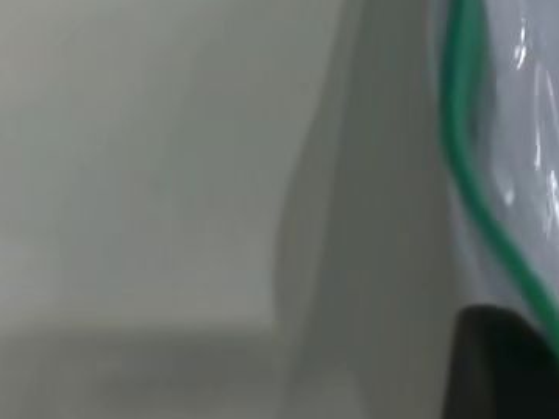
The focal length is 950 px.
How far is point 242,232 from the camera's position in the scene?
220 mm

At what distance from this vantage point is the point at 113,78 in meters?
0.22

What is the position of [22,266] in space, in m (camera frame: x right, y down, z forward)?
(-0.057, 0.013, 0.212)

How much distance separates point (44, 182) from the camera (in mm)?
216

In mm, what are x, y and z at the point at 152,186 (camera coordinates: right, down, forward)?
(-29, -5, 219)

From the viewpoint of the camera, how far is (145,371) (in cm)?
21.0

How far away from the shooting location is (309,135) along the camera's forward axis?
8.84 inches

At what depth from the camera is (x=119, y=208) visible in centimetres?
21.7

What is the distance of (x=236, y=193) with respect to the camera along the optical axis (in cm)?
22.2

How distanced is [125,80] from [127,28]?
0.043 feet

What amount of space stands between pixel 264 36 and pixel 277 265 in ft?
0.18

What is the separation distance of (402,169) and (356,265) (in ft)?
0.08

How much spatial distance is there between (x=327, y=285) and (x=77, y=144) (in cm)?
6.6

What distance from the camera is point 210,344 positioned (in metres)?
0.21

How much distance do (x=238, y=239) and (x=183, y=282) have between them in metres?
0.02

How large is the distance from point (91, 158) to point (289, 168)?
0.05 metres

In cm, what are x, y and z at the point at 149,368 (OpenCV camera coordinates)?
(-2.9, 3.5, 21.0)

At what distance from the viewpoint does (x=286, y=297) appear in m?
0.22
